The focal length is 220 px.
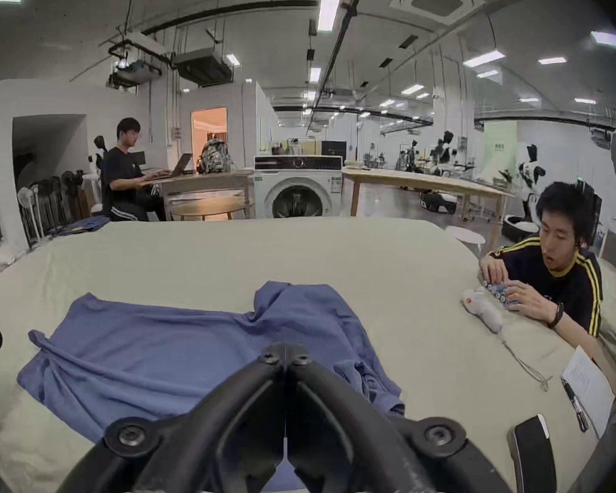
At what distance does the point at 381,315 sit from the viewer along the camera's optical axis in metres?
0.41

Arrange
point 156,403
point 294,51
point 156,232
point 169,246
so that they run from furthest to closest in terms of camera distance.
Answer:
point 294,51 > point 156,232 > point 169,246 > point 156,403

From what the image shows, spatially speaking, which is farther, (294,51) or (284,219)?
(294,51)

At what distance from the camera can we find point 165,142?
4.69 metres

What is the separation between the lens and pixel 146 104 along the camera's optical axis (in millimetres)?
4153

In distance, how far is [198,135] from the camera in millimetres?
5650

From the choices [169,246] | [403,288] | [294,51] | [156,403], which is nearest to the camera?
[156,403]

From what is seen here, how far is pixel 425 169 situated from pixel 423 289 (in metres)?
6.53

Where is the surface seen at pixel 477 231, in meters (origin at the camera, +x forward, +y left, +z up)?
(2.935, -2.737, 0.235)

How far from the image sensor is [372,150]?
7.57 metres

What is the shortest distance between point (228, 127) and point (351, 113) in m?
4.43

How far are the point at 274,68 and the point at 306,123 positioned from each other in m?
2.51

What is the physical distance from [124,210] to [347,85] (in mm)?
8833

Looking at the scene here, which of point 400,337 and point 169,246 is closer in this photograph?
point 400,337

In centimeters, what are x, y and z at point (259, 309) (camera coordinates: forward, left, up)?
(36.4, 8.2, -10.9)

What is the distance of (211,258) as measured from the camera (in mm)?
608

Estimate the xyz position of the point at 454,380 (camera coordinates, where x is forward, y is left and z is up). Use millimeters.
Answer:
(256, -232, -203)

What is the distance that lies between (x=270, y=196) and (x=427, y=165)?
592.2cm

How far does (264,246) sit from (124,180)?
4.902ft

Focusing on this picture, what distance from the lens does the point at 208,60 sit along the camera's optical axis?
352.8 centimetres

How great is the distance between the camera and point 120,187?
4.090 ft

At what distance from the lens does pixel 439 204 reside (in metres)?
3.62

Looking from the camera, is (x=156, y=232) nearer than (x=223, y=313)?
No
